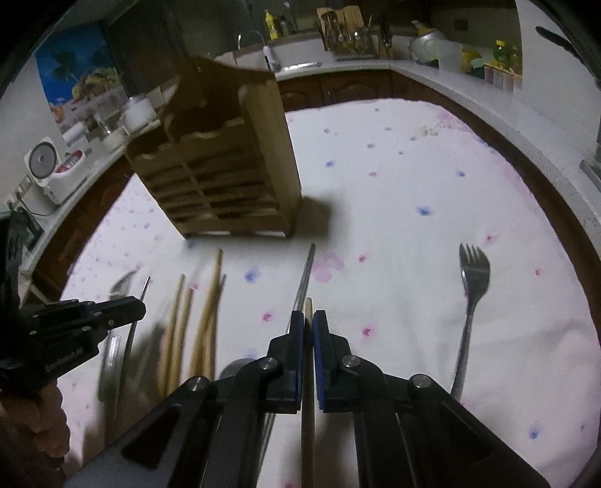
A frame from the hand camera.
The spot at pixel (381, 267) sits 17.7 centimeters from the camera.
Seen from the camera, the spot at pixel (453, 315) lies at a depth of 13.8 centimeters.
The distance from the camera to the spot at pixel (280, 146) is 18.1 centimeters.
